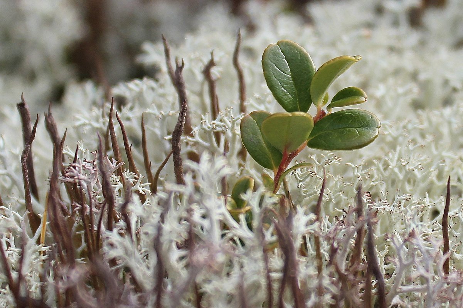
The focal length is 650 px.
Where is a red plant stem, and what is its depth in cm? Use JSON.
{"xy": [285, 164], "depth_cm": 11.3}
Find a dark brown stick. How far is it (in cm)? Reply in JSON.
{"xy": [27, 181], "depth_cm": 11.6}
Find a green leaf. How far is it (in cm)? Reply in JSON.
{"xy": [289, 75], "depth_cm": 11.5}
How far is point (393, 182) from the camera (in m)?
0.13
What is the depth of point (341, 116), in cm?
11.1
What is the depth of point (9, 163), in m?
0.13
